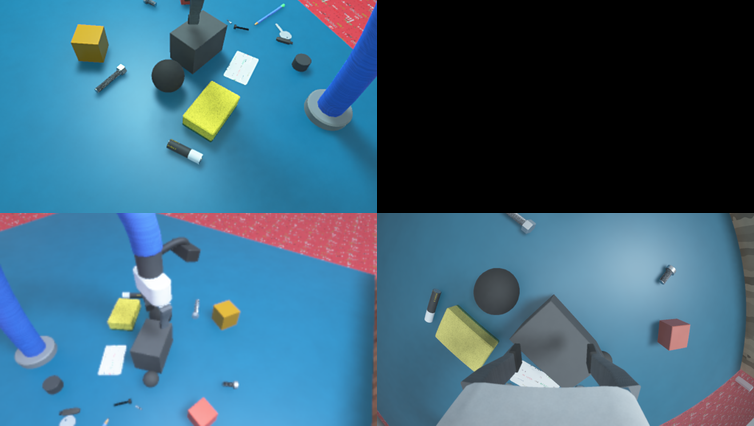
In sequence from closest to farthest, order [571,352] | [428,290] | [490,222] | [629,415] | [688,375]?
[629,415], [571,352], [490,222], [428,290], [688,375]

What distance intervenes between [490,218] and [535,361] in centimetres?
23.6

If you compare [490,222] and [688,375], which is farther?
[688,375]

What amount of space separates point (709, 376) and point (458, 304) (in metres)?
0.609

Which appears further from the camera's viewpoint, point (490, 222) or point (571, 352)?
point (490, 222)

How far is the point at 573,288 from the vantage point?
254mm

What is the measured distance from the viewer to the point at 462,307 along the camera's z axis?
25.7cm

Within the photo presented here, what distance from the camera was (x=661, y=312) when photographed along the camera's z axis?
265 millimetres

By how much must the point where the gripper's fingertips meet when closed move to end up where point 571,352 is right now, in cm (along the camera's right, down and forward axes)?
(1.8, 0.9, 5.1)

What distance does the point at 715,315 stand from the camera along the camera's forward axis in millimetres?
270

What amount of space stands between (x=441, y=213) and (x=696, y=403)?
0.767 m

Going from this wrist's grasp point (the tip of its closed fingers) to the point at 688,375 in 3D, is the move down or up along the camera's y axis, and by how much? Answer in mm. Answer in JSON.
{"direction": "down", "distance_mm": 103}

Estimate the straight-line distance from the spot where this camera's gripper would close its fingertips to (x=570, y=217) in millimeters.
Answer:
206

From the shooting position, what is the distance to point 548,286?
25.2 cm

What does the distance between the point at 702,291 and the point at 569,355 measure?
0.296 meters

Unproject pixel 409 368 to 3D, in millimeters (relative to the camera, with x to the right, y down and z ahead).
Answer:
(-413, 130, 290)

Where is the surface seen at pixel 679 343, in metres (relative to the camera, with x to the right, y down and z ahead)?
(0.194, 0.041, 0.236)

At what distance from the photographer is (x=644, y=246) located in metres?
0.237

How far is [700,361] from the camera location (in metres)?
0.297

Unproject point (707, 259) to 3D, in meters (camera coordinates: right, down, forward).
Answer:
(0.293, -0.125, 0.239)

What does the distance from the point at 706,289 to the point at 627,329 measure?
0.202m

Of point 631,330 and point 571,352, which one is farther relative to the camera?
point 631,330

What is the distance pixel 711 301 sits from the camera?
0.262 metres

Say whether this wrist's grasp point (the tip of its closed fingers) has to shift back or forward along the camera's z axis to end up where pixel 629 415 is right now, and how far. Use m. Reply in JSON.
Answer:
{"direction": "back", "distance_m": 0.097}

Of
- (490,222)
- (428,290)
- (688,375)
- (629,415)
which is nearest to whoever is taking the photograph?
(629,415)

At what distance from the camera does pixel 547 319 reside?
7.40 inches

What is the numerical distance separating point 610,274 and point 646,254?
0.074 m
